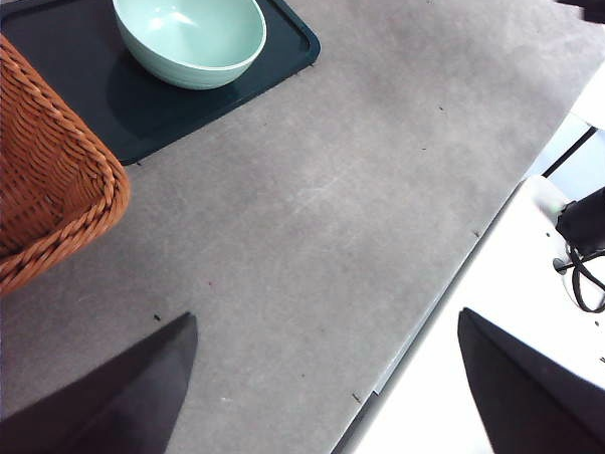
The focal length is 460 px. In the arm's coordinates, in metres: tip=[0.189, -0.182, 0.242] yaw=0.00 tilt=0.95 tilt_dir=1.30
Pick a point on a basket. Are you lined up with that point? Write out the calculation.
Basket: pixel (63, 183)
Spot straight below the gripper: (214, 424)
Gap right in the picture ~ -0.120 m
Gap up in the picture ~ 0.135 m
Picture right, in the arm's axes = (cos(yaw), sin(yaw)) = (cos(0.00), sin(0.00)) = (1.000, 0.000)
Picture up, in the arm's axes = (-sin(yaw), cos(yaw)) = (0.000, 1.000)
Move = gap right * picture right + gap up * picture up = -0.120 * (1.000, 0.000) + 0.135 * (0.000, 1.000) = (-0.120, 0.135) m
New position = tip + move = (0.189, -0.182) + (-0.120, 0.135) = (0.069, -0.047) m
Length of the move = sqrt((-0.120)**2 + 0.135**2) = 0.181 m
Lined up (within 0.02 m)? 0.181 >= 0.02, so no
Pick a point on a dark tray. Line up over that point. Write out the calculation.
Dark tray: pixel (63, 29)
Spot straight below the gripper: (214, 424)
Gap right in the picture ~ -0.162 m
Gap up in the picture ~ 0.287 m
Picture right, in the arm's axes = (cos(yaw), sin(yaw)) = (cos(0.00), sin(0.00)) = (1.000, 0.000)
Picture up, in the arm's axes = (-sin(yaw), cos(yaw)) = (0.000, 1.000)
Move = gap right * picture right + gap up * picture up = -0.162 * (1.000, 0.000) + 0.287 * (0.000, 1.000) = (-0.162, 0.287) m
New position = tip + move = (0.189, -0.182) + (-0.162, 0.287) = (0.027, 0.105) m
Length of the move = sqrt((-0.162)**2 + 0.287**2) = 0.330 m
Lined up to begin with (within 0.02 m)? 0.330 >= 0.02, so no
